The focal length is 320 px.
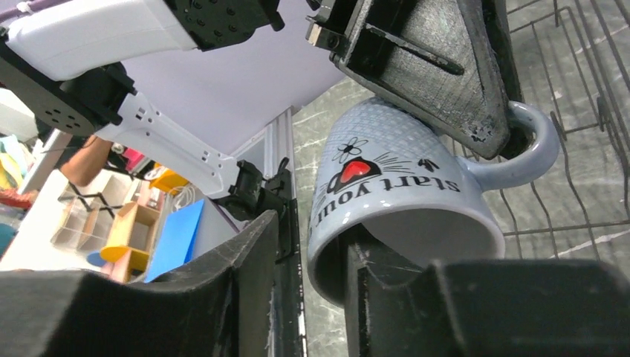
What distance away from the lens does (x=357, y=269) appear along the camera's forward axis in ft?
0.274

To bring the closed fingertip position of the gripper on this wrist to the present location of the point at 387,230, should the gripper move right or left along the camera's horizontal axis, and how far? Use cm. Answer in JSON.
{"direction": "right", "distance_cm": 3.5}

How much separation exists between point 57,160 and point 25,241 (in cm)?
179.2

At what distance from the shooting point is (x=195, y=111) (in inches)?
31.11

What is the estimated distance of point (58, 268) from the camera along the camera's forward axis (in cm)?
213.0

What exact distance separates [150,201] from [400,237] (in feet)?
9.387

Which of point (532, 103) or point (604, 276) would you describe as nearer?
point (604, 276)

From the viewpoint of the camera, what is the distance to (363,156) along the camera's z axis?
0.372 ft

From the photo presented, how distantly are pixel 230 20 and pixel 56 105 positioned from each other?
0.241 meters

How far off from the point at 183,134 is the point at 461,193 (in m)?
0.448

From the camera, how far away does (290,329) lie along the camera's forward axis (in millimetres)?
499

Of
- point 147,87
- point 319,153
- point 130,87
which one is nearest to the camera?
point 130,87

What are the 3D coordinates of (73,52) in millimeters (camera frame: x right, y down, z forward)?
(-228, -114, 293)

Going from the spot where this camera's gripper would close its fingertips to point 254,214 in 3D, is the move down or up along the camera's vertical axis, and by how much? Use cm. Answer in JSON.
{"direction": "down", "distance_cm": 4.7}

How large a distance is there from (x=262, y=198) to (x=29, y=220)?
8.190 feet

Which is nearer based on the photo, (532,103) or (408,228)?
(408,228)

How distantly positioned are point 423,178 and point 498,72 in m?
0.059

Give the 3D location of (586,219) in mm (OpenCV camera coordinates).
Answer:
(270, 43, 324)

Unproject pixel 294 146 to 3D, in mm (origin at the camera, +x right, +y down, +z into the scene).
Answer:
(-59, -69, 726)

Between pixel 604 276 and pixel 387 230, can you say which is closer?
pixel 604 276

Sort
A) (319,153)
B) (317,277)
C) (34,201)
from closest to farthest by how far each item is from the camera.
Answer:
(317,277) < (319,153) < (34,201)

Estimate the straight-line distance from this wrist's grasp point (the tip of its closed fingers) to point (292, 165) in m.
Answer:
0.552

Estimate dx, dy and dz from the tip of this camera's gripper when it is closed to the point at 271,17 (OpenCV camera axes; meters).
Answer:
(-0.029, -0.131, 0.077)

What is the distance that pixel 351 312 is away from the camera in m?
0.101

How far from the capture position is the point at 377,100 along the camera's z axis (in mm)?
156

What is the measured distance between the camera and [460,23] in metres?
0.124

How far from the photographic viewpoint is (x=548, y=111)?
399mm
